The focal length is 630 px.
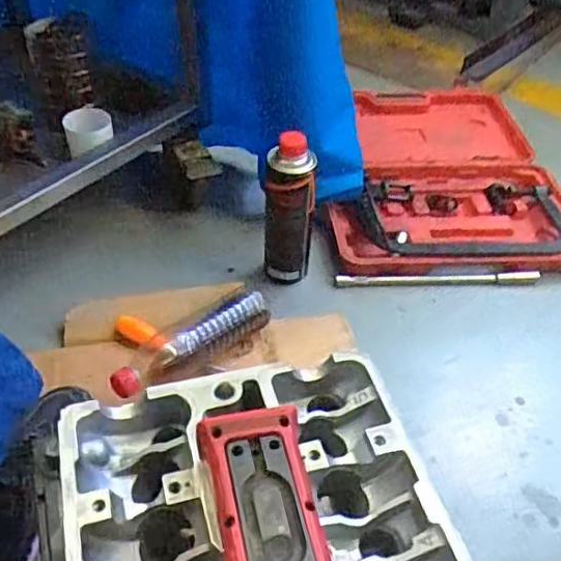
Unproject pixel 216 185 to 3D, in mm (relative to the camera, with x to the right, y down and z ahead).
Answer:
(-107, -158, 1054)

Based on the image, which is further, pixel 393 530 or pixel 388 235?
pixel 388 235

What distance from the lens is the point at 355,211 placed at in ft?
3.33

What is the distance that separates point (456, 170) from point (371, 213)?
25.8 centimetres

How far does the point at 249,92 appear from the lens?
0.93m

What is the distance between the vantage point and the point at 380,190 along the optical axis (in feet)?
3.47

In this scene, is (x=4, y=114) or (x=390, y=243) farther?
(x=390, y=243)

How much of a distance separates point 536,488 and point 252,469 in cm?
53.4

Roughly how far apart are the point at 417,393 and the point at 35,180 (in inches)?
22.94

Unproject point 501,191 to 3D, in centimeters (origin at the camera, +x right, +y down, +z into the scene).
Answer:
(38.6, -15.6, 110.7)

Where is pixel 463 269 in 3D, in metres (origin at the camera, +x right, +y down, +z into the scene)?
(0.279, -0.017, 0.965)

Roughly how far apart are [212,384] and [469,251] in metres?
0.71

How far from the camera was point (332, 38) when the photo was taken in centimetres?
84.2

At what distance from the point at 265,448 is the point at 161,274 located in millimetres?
687

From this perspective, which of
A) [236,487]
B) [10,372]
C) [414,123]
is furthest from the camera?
[414,123]

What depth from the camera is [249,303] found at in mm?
816

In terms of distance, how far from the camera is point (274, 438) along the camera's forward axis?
317 millimetres

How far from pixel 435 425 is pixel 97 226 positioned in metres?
0.55

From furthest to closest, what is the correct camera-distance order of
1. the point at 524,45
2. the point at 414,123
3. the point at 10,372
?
the point at 524,45, the point at 414,123, the point at 10,372

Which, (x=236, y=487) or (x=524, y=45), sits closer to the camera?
(x=236, y=487)

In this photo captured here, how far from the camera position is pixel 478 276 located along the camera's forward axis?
95.5cm

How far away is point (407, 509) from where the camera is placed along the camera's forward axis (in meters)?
0.35

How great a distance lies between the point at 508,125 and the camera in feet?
4.29
